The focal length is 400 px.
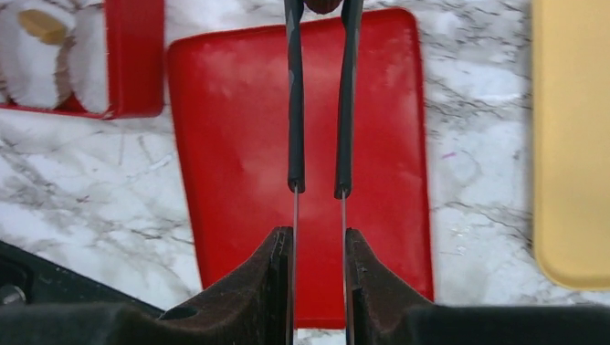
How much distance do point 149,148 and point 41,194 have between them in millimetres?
127

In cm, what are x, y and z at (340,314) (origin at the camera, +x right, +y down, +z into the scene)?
(3.1, 12.3, 33.8)

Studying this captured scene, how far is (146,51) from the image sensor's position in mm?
314

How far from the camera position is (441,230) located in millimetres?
308

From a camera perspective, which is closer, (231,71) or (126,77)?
(126,77)

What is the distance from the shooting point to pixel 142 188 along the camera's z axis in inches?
14.36

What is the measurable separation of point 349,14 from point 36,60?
0.322 m

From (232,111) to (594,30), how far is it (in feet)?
0.889

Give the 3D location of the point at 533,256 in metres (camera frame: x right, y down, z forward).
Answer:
(0.180, 0.066, 0.295)

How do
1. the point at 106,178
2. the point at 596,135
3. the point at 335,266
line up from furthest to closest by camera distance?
the point at 106,178, the point at 335,266, the point at 596,135

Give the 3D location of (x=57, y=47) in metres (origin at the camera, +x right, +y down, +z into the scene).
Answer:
(-0.209, -0.106, 0.354)

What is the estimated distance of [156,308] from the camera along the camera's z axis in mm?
385

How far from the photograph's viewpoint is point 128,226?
1.233ft

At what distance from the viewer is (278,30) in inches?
12.20

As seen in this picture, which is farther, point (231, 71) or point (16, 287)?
point (16, 287)

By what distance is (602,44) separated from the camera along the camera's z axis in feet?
0.848

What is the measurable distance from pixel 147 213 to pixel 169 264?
0.051 metres

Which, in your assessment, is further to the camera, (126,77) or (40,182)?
(40,182)

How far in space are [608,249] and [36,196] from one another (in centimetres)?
49.9

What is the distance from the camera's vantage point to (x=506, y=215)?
0.967 feet

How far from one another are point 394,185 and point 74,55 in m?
0.278

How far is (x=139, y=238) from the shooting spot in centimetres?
37.5

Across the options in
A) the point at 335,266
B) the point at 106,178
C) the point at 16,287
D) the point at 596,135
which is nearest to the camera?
the point at 596,135
